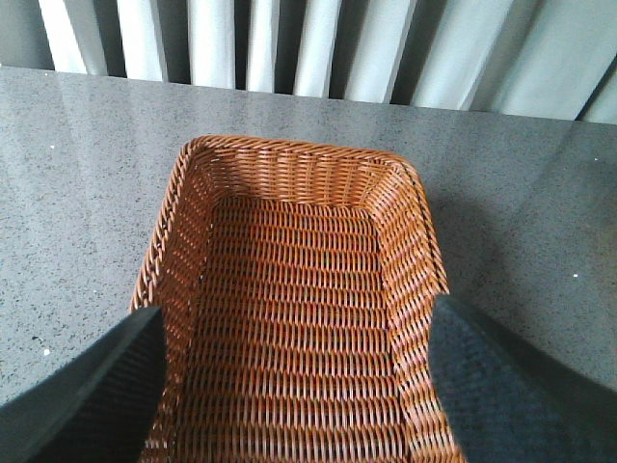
how far away is the spot at (230, 31) from the camera in this shot
(in meters) Return JSON.
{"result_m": 0.640}
What is the true 3D distance from the spot at (338, 25) to the tape at pixel (196, 254) (meters)? Return JSON.
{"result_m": null}
